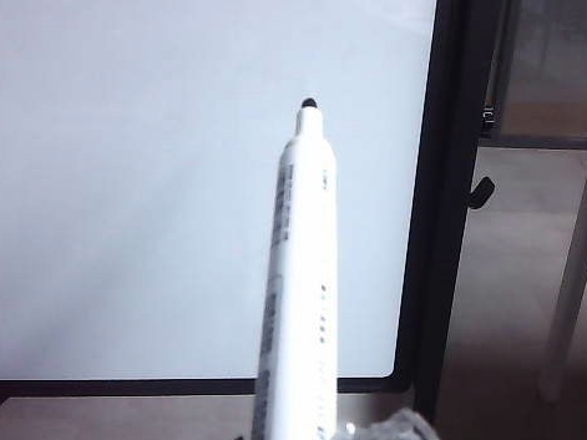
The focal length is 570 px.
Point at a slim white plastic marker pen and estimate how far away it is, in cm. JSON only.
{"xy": [295, 384], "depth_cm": 9.7}
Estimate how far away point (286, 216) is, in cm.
12.3
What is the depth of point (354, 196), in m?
0.402
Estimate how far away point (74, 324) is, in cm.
43.1
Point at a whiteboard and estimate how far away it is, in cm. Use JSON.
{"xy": [132, 70], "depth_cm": 35.3}
